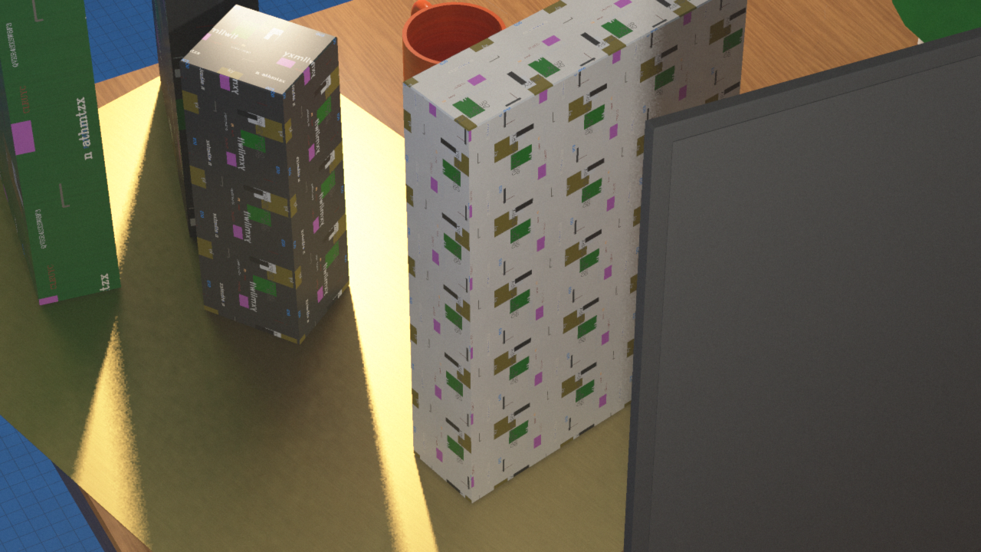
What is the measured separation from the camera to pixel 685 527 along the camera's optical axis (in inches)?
49.41

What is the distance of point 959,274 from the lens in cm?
121.7

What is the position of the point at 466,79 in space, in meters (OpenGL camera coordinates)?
(-0.013, 0.107, -1.422)

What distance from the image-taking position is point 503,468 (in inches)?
62.54

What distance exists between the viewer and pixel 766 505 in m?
1.270

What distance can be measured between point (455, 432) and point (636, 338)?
411mm

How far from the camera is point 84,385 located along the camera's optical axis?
1.662m

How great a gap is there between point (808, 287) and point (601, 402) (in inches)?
18.03

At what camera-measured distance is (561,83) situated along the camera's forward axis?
142.2 cm

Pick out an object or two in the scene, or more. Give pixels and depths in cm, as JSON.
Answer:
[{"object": "box", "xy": [540, 221], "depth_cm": 147.8}]

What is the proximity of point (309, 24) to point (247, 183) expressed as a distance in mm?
352

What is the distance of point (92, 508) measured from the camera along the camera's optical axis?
5.206 ft

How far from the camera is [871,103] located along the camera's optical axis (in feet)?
3.668

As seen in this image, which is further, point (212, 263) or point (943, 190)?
point (212, 263)

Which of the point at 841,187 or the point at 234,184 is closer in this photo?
the point at 841,187

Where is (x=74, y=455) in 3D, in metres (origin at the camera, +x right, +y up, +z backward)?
(-0.256, -0.110, -1.617)

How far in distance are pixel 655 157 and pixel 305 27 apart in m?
0.553

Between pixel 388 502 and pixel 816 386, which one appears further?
pixel 388 502
